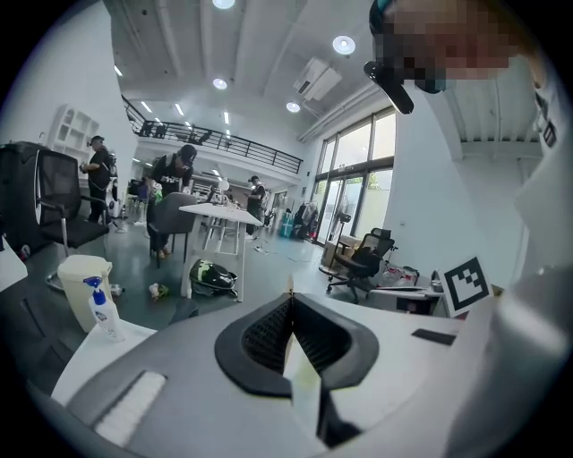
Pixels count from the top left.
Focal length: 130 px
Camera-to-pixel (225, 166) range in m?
It's 5.46 m away.
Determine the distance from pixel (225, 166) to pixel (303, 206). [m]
Somewhere around 3.93 m.
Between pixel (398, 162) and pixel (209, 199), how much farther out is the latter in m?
1.08 m, approximately.
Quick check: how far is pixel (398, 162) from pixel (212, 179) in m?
roughly 7.42 m
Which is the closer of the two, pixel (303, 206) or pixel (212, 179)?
Pixel (303, 206) is the nearer one.
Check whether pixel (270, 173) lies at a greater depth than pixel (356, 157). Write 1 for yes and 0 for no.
1
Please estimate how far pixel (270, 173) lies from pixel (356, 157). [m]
roughly 3.51 m
